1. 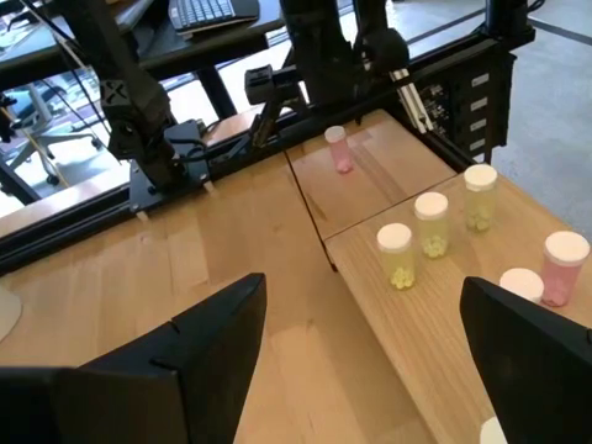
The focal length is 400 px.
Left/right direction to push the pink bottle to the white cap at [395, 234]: left.
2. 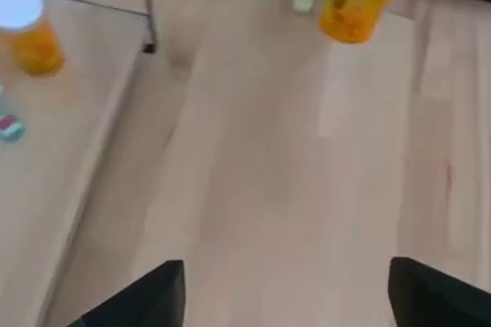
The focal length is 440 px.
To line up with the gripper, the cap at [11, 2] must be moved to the right in this image.
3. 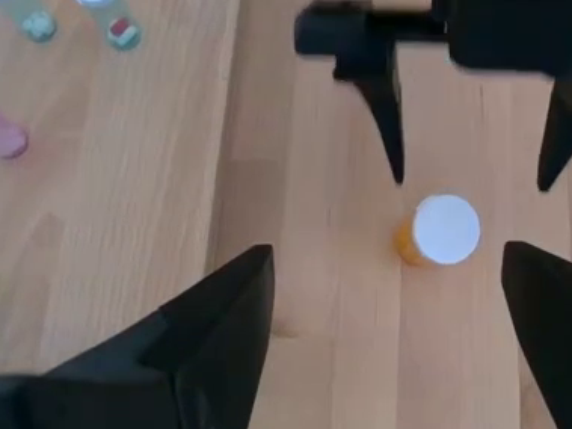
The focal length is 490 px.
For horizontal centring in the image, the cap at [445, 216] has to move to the left.
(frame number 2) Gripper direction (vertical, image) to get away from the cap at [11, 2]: down.
